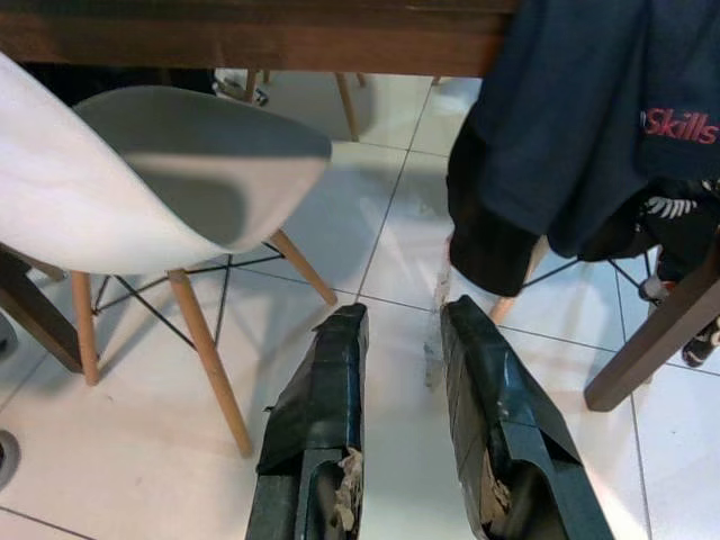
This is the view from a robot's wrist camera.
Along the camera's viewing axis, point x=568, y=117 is 31 cm out.
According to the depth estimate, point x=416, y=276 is 102 cm from the camera.
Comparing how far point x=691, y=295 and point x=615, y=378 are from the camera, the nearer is point x=691, y=295.
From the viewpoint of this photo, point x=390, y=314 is 95 cm away.
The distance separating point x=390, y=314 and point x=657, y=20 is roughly 74 cm.
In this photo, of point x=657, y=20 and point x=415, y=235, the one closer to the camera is point x=657, y=20.
